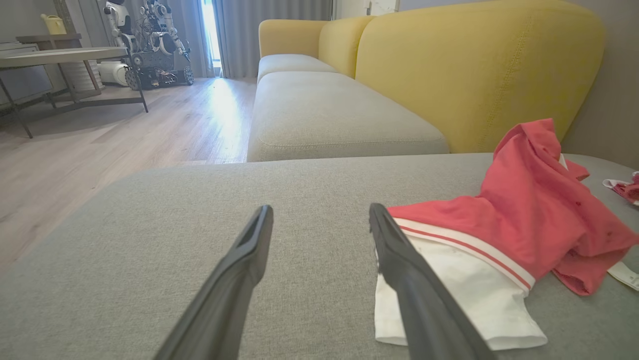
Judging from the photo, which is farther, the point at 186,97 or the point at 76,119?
the point at 186,97

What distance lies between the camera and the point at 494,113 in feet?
2.03

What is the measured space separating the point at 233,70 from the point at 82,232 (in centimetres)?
370.6

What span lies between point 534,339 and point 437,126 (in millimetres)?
730

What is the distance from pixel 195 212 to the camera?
30.6cm

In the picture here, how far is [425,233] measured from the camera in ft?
0.82

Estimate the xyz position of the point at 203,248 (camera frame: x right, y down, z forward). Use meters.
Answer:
(-0.121, 0.060, 0.254)

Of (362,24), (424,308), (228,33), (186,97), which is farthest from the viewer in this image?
(228,33)

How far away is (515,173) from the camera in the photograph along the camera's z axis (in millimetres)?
279

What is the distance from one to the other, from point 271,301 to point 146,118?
2.14 m

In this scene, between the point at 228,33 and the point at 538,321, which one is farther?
the point at 228,33

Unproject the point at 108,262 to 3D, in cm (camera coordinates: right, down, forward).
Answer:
(-21.7, 7.3, 24.2)

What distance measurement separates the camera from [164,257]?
9.66 inches

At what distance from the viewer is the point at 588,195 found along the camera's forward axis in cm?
23.7

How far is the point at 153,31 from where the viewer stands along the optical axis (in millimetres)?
2654

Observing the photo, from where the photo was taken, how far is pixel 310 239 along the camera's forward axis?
0.868 feet

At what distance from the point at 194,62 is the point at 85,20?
1.26m

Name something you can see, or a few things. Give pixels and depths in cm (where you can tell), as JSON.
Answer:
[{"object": "bright window", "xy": [208, 29]}, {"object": "wooden floor", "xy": [222, 108], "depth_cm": 209.8}]
